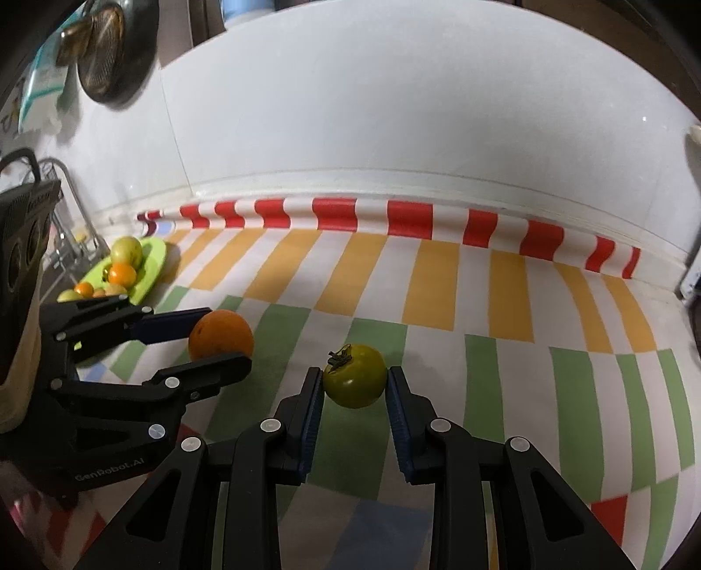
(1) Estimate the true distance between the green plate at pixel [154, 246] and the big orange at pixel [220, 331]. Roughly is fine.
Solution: 25 cm
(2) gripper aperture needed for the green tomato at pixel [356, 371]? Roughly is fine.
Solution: 3 cm
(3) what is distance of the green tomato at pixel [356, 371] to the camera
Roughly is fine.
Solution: 10 cm
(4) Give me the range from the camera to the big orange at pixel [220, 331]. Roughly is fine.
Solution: 14 cm
